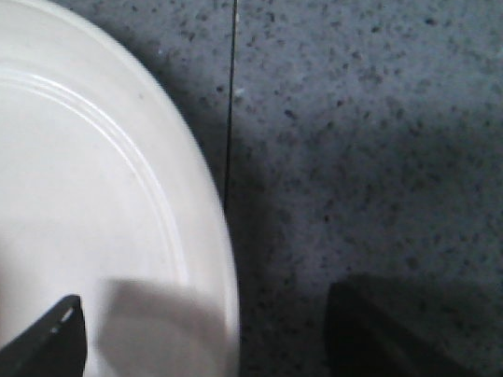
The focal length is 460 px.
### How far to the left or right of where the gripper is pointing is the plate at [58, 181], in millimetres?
45 mm left

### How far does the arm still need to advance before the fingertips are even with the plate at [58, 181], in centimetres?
3.4 cm

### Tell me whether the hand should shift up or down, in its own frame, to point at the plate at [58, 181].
up

